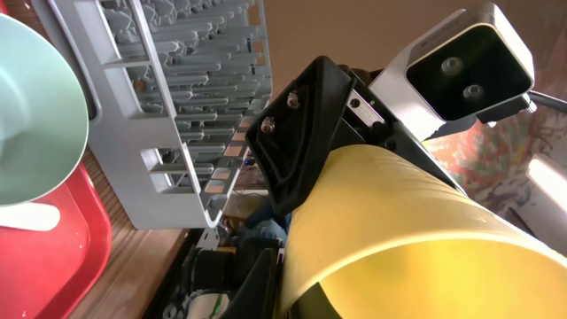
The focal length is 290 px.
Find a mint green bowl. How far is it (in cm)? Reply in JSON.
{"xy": [44, 116], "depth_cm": 22.7}
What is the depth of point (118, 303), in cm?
33.5
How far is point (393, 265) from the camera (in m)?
0.116
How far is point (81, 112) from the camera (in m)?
0.232
